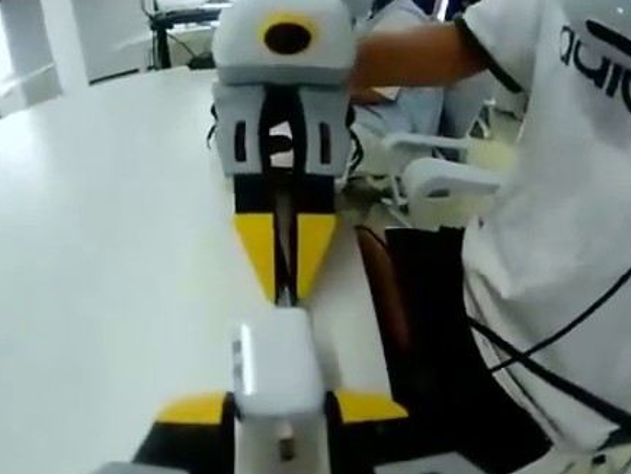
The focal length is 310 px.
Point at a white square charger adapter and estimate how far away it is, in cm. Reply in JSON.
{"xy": [276, 368], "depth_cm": 11.3}
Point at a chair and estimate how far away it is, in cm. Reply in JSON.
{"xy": [444, 172], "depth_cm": 42.4}
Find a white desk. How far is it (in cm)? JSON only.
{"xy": [37, 324], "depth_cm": 16.2}
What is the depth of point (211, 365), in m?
0.150
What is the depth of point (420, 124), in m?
0.726
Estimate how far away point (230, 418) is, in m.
0.096
